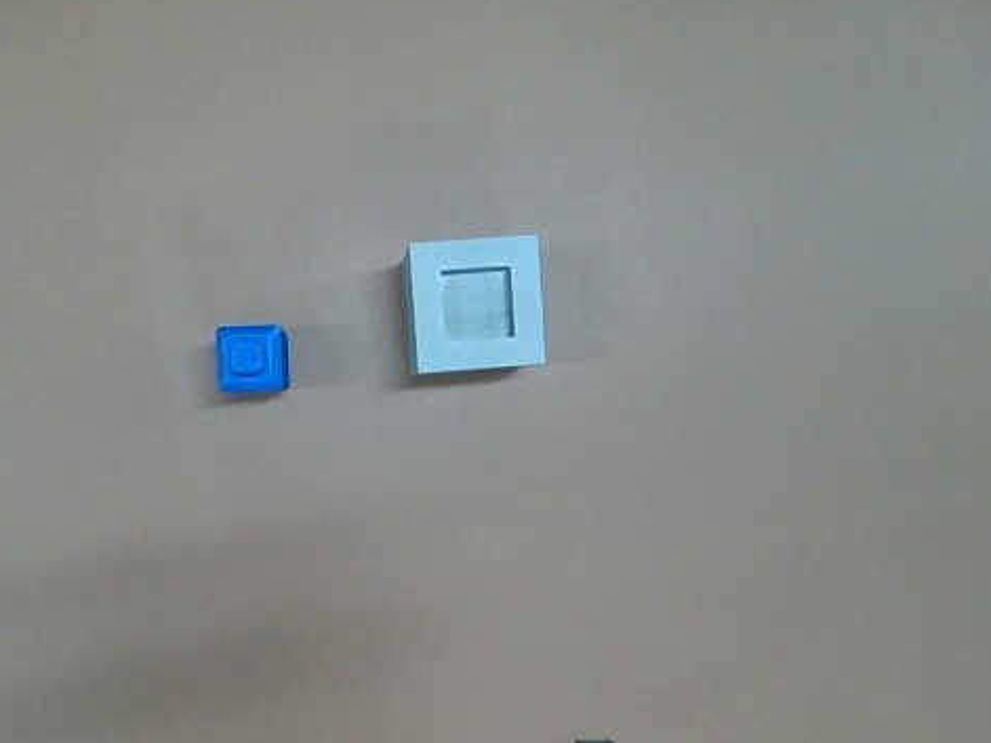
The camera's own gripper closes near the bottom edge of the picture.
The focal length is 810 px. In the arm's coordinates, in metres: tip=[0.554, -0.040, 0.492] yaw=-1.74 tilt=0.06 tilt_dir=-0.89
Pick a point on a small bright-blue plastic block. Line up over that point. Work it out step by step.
Small bright-blue plastic block: at (249, 352)
Going straight down, the gripper lands at: (358, 476)
Offset right in the image ≈ -0.073 m
Offset up in the image ≈ 0.096 m
Image right, in the arm's axes = (cos(yaw), sin(yaw)) = (cos(-1.74), sin(-1.74)) = (-0.168, -0.986)
Image up, in the arm's axes = (-sin(yaw), cos(yaw)) = (0.986, -0.168)
Move = offset right × image right + offset up × image up = -0.073 × (-0.168, -0.986) + 0.096 × (0.986, -0.168) = (0.107, 0.056) m
Target = tip + move = (0.554, -0.040) + (0.107, 0.056) = (0.661, 0.016) m
Length of the move = √(0.107² + 0.056²) = 0.121 m
Lined up before the move (within 0.02 m)? 0.121 ≥ 0.02, so no
